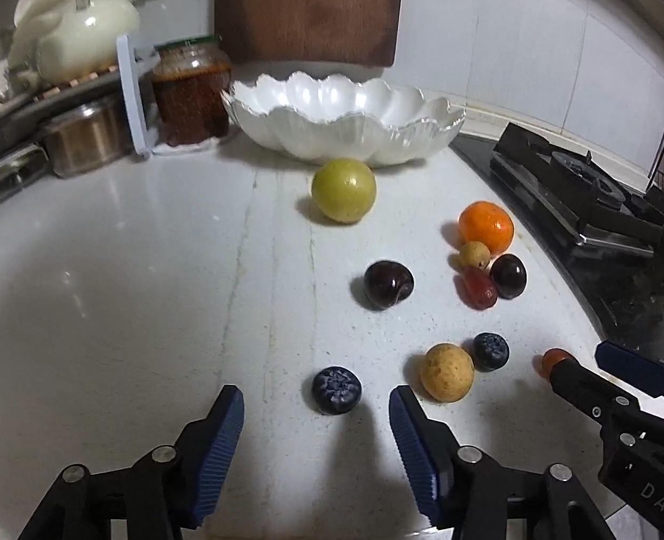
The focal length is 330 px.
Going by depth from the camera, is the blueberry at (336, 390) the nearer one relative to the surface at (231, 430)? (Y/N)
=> N
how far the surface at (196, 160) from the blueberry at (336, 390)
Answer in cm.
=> approx. 31.8 cm
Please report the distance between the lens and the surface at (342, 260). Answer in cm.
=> approx. 21.5 cm
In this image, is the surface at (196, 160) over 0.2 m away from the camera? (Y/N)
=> Y
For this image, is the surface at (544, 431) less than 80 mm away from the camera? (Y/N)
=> N
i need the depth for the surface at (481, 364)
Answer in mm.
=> approx. 153 mm
